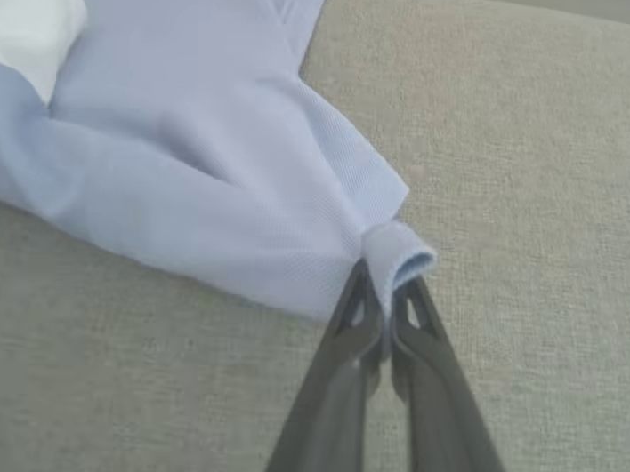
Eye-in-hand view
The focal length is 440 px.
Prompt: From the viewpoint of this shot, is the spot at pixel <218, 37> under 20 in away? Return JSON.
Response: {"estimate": true}

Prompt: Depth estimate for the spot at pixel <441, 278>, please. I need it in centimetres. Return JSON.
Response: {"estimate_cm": 18.0}

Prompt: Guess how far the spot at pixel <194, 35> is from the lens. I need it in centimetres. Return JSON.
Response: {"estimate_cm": 24.1}

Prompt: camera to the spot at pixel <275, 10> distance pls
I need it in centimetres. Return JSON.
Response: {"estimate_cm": 26.0}

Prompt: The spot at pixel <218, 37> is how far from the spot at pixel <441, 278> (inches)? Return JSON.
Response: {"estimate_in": 6.8}

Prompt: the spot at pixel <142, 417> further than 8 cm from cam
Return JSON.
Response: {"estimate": true}

